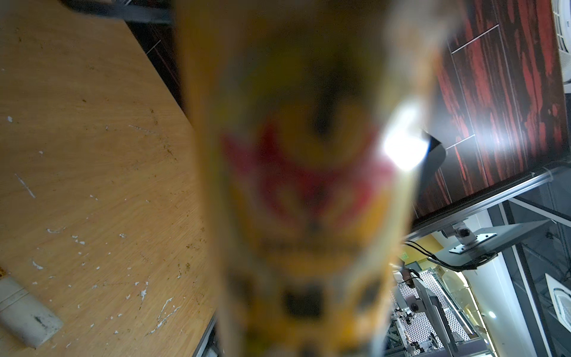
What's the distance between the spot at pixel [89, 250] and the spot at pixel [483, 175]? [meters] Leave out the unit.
0.94
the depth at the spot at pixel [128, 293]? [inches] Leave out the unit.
11
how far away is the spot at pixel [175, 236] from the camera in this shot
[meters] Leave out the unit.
0.38
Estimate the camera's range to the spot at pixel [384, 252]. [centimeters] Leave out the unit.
7
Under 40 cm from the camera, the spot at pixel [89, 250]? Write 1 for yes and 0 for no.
1
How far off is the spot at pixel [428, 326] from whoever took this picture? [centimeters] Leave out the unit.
7
